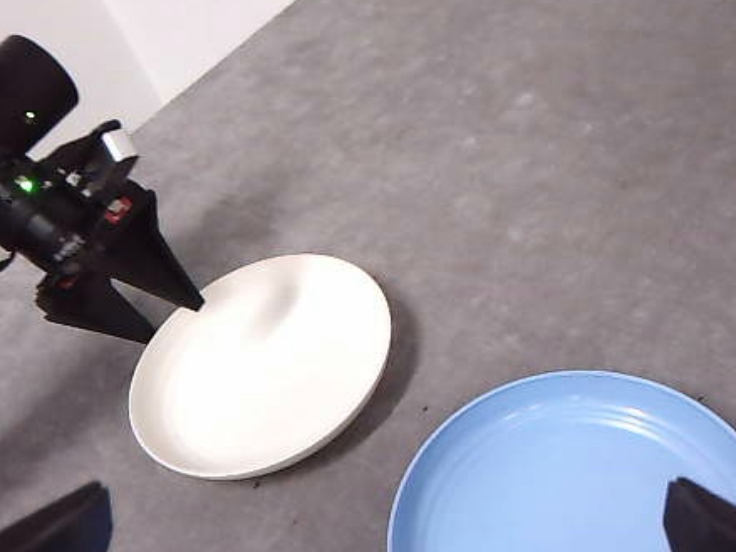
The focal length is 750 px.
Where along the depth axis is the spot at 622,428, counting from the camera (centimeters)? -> 42.6 cm.
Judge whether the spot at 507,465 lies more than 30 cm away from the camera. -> Yes.
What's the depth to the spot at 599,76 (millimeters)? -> 693 mm.
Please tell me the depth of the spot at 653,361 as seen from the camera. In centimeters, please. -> 46.4 cm.
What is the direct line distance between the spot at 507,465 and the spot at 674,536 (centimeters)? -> 32.4 cm.
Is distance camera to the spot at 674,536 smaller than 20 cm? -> Yes.
